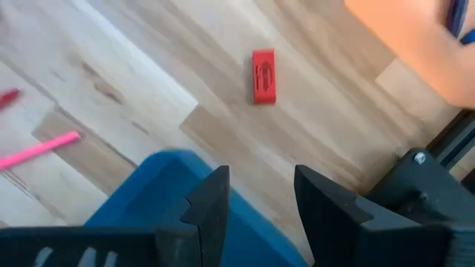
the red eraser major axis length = 0.051 metres
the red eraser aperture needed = 0.022 metres
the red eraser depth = 0.226 metres
